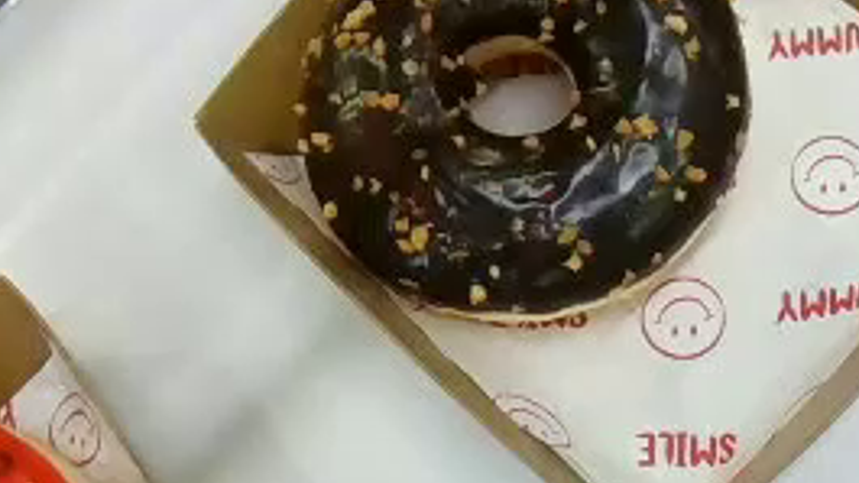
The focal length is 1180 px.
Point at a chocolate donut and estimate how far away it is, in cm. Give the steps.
Location: (481, 222)
Opposite edges: (305, 63), (737, 149)
Apparent span = sqrt((737 - 305)^2 + (149 - 63)^2) = 440 px
Actual span ≈ 9.0 cm
Distance = focal length * actual span / apparent span = 1180 * 9.0 / 440 = 24.1 cm
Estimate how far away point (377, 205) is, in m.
0.227
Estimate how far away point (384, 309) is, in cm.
23.5
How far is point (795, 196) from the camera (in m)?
0.242
